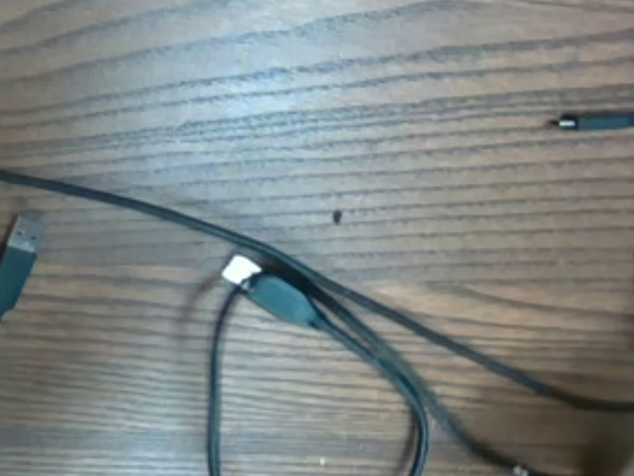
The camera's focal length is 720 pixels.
Q1. Any idea how far point (613, 365) is from point (578, 238)?
A) 93 mm
B) 64 mm
A1. B

Q2. Determine whether point (613, 365) is located at a distance greater than 700 mm from the camera.
A) Yes
B) No
A2. B

Q3. Give the depth of point (599, 433) relative to the camera.
A) 366 mm
B) 766 mm
C) 529 mm
A3. A

Q4. Point (64, 119) from point (145, 60), distance?
A) 40 mm
B) 23 mm
C) 13 mm
A4. A

Q5. Point (145, 60) is less than 630 mm from camera, true?
A) No
B) Yes
A5. B

Q6. Point (599, 341) vs point (29, 77): is the first one farther from the camera?
A) Yes
B) No
A6. A

Q7. Point (578, 238) — depth?
A) 348 mm
B) 81 mm
C) 722 mm
D) 168 mm
A7. A

